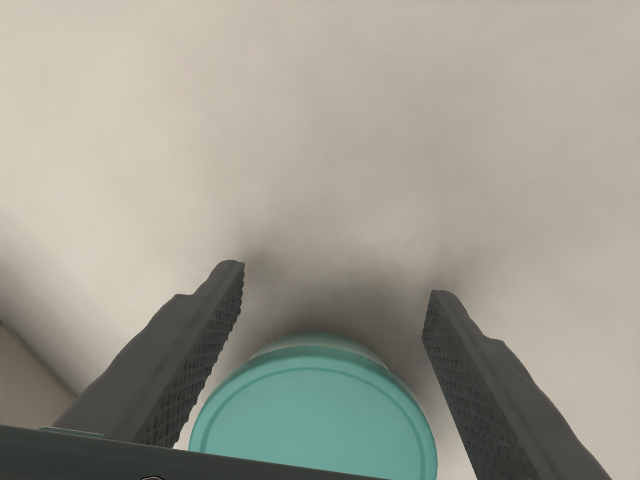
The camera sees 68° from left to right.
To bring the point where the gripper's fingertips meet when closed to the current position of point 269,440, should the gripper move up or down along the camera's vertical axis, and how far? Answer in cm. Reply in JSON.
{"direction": "down", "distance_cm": 5.6}

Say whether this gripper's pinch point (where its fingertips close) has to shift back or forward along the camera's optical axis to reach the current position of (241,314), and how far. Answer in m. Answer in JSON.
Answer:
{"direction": "forward", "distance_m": 0.021}

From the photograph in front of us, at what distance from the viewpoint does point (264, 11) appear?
0.637ft

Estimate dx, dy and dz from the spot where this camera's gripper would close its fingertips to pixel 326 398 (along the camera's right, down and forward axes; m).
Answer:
(-0.004, 0.037, -0.018)

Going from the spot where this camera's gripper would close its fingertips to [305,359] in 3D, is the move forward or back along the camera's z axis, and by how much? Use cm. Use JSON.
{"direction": "back", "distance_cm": 2.4}

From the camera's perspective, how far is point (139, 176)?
0.698 feet

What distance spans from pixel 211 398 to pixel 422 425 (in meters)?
0.085

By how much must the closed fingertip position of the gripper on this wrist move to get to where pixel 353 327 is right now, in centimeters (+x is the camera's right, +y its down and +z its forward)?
(1.0, 1.6, 2.1)

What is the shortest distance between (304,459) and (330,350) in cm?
4.9

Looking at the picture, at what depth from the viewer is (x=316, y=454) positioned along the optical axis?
195 millimetres

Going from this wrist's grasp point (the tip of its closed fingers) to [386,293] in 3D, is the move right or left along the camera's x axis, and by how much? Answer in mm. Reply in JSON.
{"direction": "right", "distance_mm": 25}

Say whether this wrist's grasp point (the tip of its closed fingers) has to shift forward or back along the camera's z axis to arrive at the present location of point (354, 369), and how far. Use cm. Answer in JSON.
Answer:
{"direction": "back", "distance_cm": 2.3}

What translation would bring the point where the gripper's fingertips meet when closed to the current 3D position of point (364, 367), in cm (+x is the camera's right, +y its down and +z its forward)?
(1.1, 2.3, -2.3)

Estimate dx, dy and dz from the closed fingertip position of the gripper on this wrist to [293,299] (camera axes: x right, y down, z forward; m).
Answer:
(-0.019, 0.002, 0.019)

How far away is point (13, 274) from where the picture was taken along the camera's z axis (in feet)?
0.743

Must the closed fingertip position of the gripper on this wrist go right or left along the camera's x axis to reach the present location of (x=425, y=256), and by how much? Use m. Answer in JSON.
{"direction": "right", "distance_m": 0.042}

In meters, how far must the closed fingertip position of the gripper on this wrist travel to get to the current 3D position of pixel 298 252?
0.029

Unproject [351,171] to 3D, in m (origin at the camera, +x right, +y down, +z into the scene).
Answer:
(0.014, -0.030, 0.209)

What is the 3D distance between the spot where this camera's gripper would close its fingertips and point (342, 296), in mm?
18

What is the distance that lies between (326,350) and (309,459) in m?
0.049
